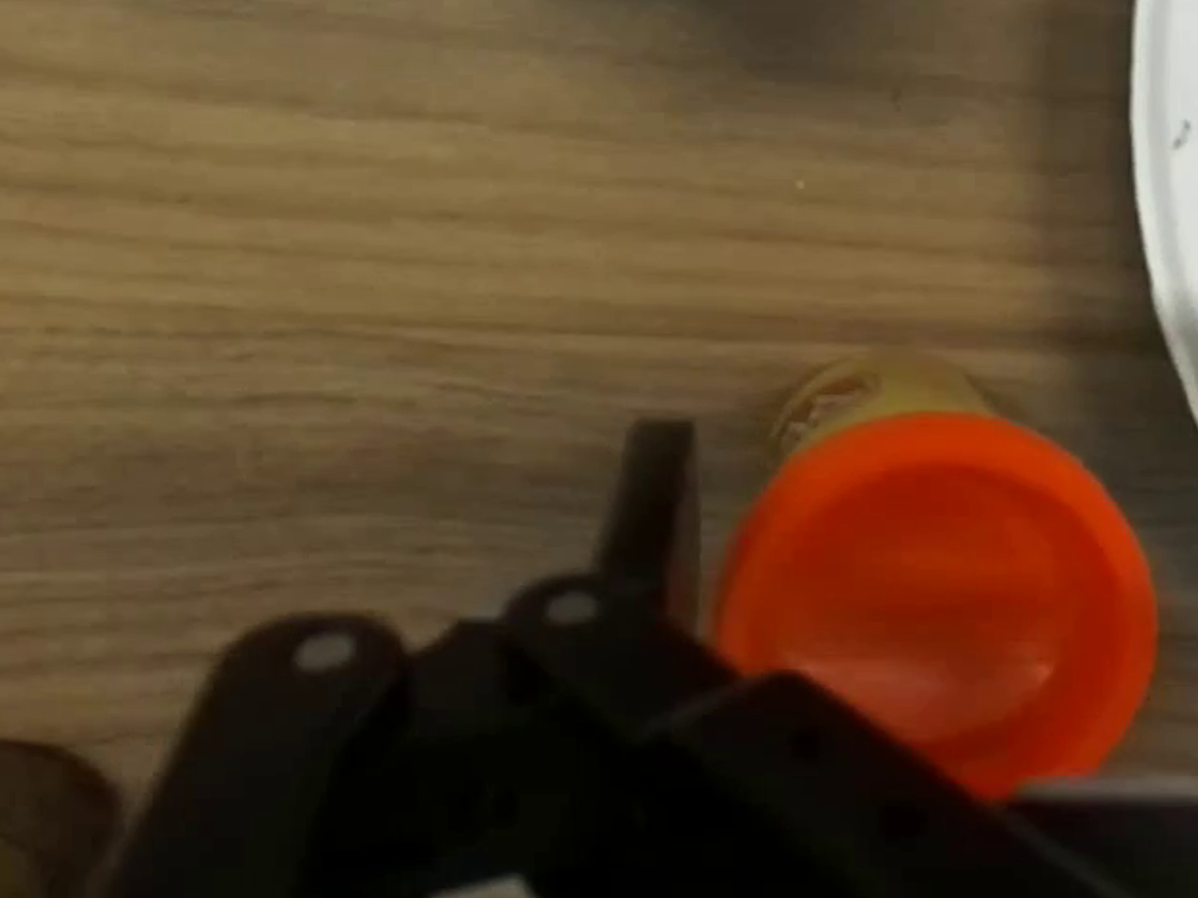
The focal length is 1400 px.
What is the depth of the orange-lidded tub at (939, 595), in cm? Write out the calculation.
Actual size ≈ 4.9 cm
Opposite edges: (769, 479), (1151, 679)
Apparent size = sqrt((1151 - 769)^2 + (679 - 479)^2) = 431 px
Distance = focal length * actual size / apparent size = 1400 * 4.9 / 431 = 15.9 cm
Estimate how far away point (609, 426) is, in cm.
20.8
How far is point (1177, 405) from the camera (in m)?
0.211
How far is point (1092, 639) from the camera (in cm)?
15.8
